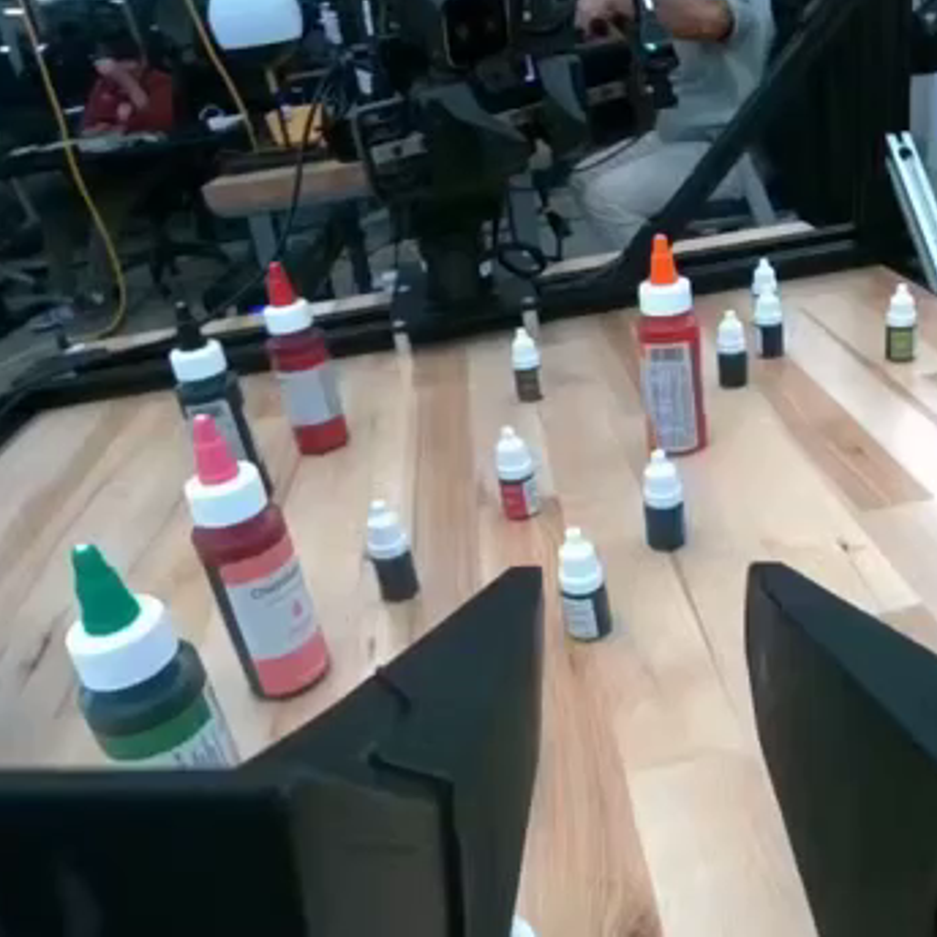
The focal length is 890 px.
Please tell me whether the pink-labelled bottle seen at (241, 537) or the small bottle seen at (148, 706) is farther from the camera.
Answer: the pink-labelled bottle
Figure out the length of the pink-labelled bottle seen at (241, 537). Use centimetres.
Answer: 11.6 centimetres
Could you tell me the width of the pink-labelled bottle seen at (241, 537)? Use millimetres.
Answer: 32 millimetres
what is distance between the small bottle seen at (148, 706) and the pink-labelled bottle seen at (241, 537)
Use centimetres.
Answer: 8.6 centimetres
